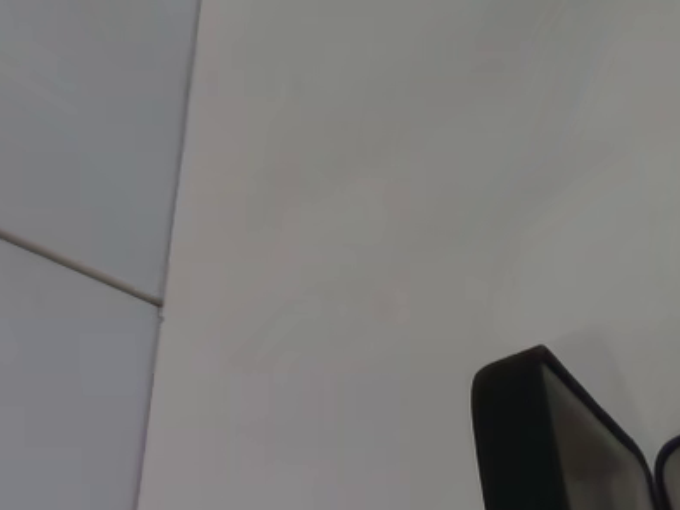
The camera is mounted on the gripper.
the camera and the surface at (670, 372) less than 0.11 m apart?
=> nope
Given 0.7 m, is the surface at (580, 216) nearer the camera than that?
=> yep
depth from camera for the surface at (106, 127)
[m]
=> 0.439 m
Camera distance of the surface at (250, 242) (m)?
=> 0.407 m
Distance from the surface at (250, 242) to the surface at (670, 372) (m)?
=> 0.187 m
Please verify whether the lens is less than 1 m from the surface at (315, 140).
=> yep
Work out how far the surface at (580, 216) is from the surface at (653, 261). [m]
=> 0.029 m
